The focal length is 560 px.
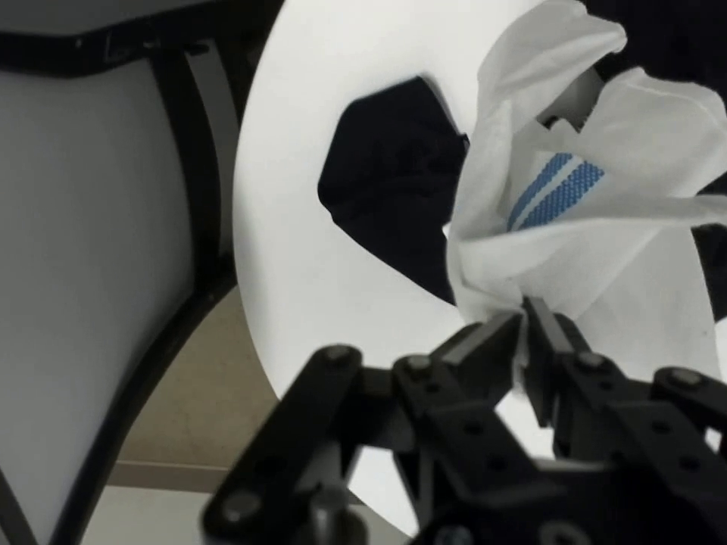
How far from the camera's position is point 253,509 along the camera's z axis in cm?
8.5

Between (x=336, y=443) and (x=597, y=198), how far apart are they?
0.12m

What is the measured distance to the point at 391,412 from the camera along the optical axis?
107 millimetres

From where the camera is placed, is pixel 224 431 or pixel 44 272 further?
pixel 224 431

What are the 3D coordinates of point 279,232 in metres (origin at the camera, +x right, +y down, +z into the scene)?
(-0.076, -0.037, 0.519)

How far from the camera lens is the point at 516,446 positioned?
0.09 m

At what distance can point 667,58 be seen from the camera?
35.2 cm

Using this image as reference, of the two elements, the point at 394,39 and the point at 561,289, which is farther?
the point at 394,39

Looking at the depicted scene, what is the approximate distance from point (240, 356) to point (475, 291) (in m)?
1.56

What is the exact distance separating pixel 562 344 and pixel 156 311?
582 millimetres

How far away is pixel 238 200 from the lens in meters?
0.52

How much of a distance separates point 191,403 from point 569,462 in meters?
1.85

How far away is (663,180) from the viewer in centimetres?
17.5

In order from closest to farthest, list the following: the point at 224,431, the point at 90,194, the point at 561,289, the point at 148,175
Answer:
the point at 561,289
the point at 90,194
the point at 148,175
the point at 224,431

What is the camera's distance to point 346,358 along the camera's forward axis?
126mm

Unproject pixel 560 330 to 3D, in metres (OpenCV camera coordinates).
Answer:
(0.052, 0.015, 0.143)

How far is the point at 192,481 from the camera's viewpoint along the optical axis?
192.6cm

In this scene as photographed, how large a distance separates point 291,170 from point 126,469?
1.83 meters

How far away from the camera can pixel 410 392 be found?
113 mm

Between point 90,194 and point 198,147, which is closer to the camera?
point 90,194

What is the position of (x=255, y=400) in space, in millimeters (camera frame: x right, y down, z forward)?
(-326, 390, 1728)

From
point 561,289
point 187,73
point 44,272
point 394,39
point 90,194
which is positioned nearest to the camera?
point 561,289

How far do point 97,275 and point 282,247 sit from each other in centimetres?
17.6
